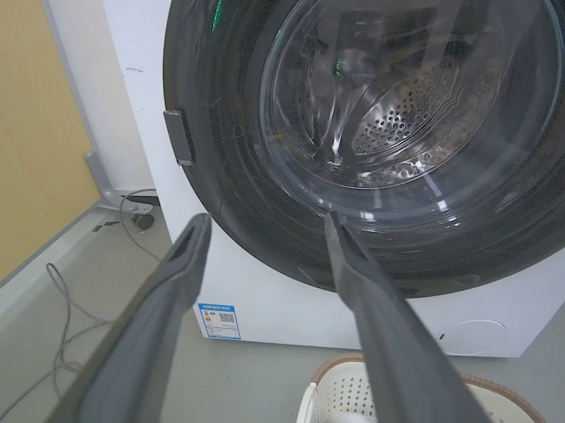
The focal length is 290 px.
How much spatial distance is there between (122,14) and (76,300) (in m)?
0.728

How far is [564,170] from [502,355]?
15.96 inches

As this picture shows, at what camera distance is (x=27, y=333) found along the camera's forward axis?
0.645 metres

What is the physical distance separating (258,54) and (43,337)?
2.561 feet

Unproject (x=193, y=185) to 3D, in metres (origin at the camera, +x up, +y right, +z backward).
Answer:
(0.031, -0.110, -0.345)

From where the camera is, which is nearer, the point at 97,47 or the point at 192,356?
the point at 192,356

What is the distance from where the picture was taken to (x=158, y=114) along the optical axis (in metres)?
0.327

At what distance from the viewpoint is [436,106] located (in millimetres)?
344

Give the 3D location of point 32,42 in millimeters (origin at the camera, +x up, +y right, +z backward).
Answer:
(443, -656, -687)

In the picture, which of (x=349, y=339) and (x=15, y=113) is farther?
(x=15, y=113)

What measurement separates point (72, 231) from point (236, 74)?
2.979 ft

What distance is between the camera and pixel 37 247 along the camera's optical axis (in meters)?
0.770

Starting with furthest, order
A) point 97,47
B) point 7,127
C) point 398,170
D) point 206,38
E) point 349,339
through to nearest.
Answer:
1. point 97,47
2. point 7,127
3. point 349,339
4. point 398,170
5. point 206,38

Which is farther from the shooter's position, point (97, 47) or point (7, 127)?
point (97, 47)

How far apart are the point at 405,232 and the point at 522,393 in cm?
42.1

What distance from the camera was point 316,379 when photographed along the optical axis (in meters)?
0.391

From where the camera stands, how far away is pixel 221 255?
0.444 meters

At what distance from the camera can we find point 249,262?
44.7 centimetres

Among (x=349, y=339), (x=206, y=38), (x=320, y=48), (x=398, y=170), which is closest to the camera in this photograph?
(x=206, y=38)

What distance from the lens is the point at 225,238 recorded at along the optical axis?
42.4cm

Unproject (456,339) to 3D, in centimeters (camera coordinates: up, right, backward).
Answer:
(-22.4, 30.2, -50.6)

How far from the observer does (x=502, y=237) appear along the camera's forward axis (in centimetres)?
34.0

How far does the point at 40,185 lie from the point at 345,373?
0.893 metres
